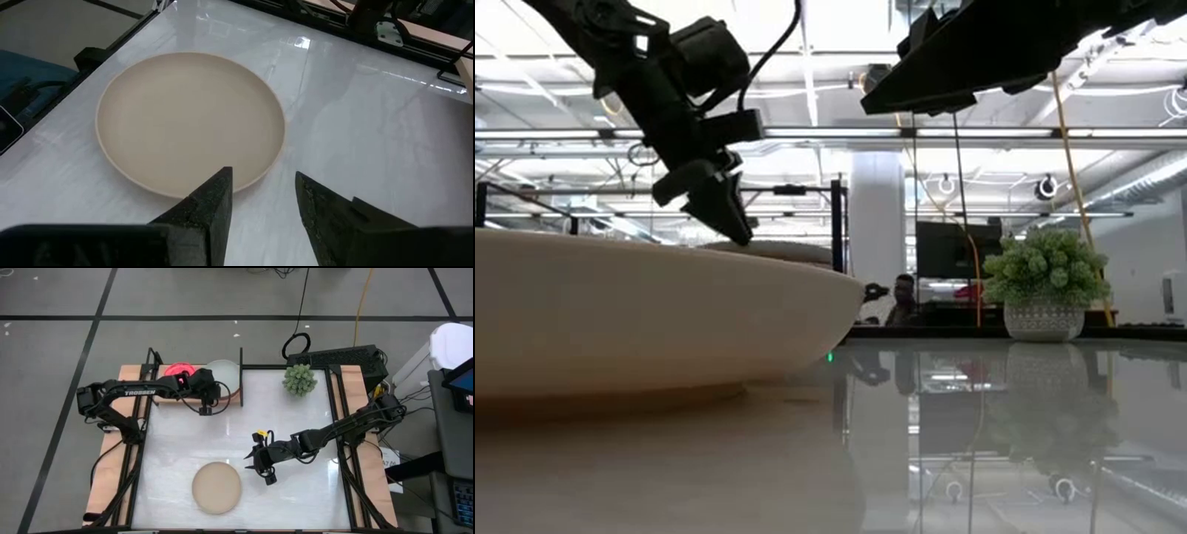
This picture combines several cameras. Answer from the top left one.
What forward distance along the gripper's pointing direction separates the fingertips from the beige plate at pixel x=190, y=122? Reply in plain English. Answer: 16.7 cm.
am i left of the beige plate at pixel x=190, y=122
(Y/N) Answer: N
